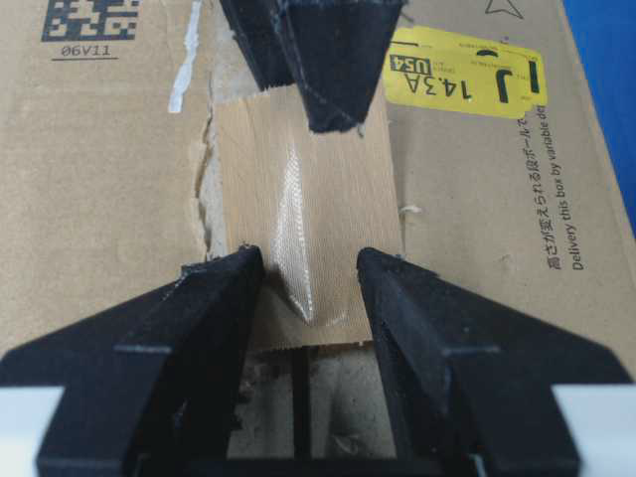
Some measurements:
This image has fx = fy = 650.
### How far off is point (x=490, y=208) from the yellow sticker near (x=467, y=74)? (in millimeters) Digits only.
51

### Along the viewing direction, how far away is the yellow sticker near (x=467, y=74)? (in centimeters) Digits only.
22

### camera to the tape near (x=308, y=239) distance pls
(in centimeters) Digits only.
17

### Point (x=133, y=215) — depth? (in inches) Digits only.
7

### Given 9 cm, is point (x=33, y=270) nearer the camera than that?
no

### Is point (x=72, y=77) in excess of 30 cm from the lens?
no

